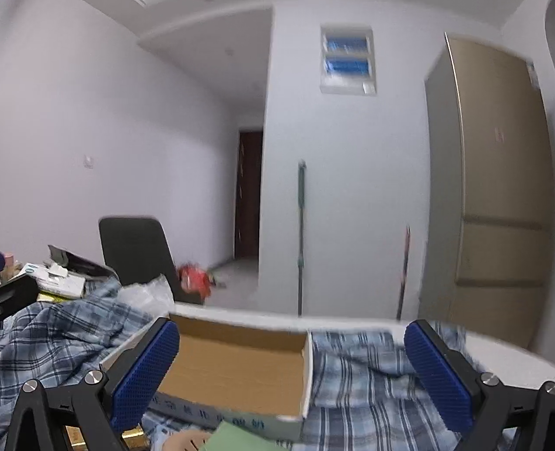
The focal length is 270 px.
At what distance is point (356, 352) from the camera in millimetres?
364

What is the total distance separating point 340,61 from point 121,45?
5.846 ft

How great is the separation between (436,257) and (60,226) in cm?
223.9

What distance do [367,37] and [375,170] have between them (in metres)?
0.89

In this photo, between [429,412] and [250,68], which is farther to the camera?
[250,68]

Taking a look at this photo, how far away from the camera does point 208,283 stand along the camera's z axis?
2614mm

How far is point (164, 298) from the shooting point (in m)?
0.51

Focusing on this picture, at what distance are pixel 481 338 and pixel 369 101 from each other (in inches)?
53.30

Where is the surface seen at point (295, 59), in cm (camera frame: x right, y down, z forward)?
(10.0, -103.9, 143.4)

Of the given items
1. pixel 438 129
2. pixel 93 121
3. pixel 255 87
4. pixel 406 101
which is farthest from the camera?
pixel 255 87

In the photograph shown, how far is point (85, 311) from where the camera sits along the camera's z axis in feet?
1.12

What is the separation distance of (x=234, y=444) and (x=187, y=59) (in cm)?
297.6

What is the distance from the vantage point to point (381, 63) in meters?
1.31

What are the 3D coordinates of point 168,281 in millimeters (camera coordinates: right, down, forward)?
(-472, 235, 1075)

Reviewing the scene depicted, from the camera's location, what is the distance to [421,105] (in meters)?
1.28

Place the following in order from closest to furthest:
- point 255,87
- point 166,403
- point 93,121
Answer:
1. point 166,403
2. point 93,121
3. point 255,87

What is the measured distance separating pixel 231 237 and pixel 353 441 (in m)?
4.22

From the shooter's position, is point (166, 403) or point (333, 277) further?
point (333, 277)

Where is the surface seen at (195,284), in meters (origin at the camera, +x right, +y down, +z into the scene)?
(-0.775, 0.543, 2.393)

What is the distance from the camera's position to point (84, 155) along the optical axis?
151.5cm

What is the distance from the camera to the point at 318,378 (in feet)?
1.06

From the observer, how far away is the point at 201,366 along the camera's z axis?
32.8 cm

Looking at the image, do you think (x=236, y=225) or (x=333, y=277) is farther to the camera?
(x=236, y=225)
